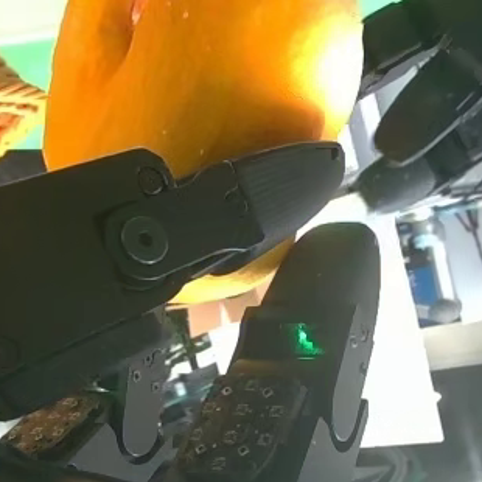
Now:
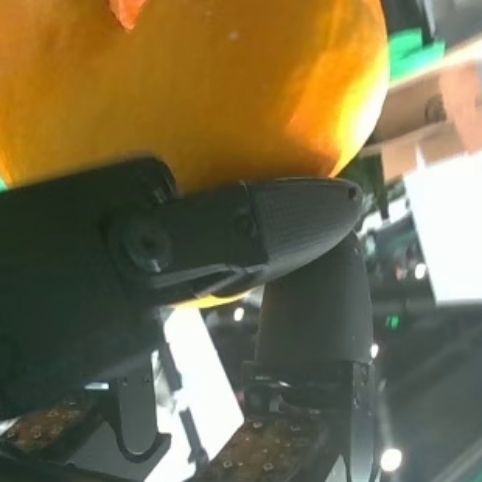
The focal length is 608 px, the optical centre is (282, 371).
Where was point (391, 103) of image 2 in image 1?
hidden
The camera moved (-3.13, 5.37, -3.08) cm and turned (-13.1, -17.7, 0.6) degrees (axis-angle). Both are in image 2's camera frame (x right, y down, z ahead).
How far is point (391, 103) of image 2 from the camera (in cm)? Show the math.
Same point in image 1: hidden, so can't triangulate
Depth by eye ≈ 250.7 cm
